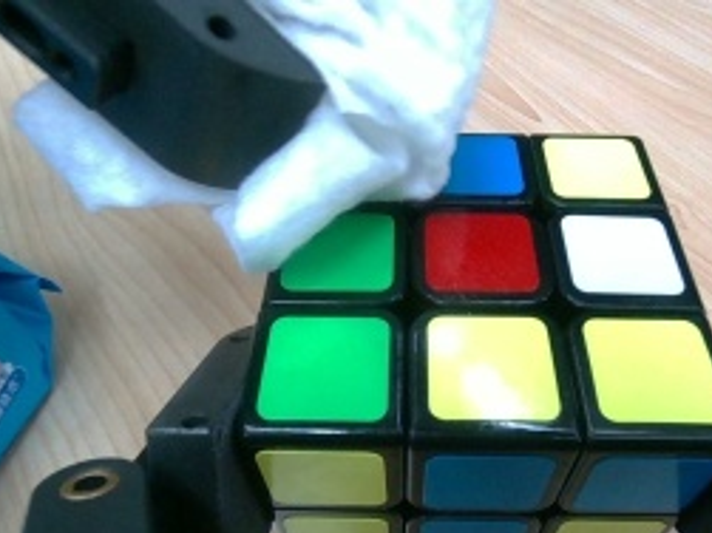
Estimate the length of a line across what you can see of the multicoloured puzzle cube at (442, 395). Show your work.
Physical size ≈ 5.2 cm
Endpoints: (255, 463), (701, 303)
Size in pixels = √((701 - 255)² + (463 - 303)²) = 474 px
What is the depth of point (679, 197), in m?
0.252
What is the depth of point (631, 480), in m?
0.066
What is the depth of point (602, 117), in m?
0.286
